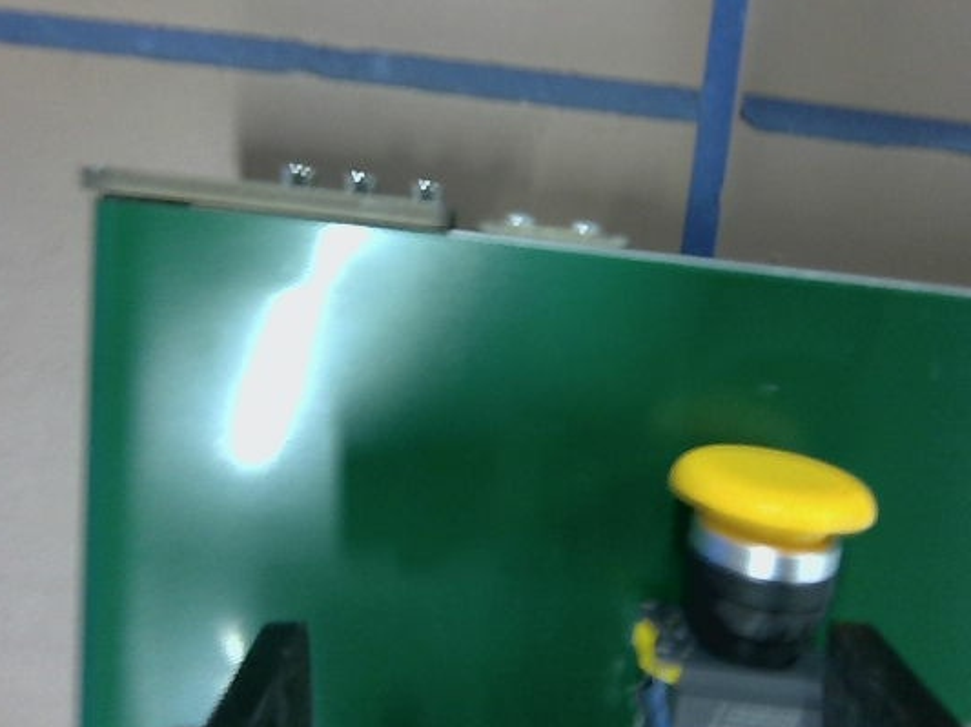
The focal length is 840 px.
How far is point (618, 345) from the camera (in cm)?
18.7
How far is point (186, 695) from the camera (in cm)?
19.5
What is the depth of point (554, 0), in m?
0.24
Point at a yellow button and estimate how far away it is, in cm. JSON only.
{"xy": [753, 492], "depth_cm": 17.9}
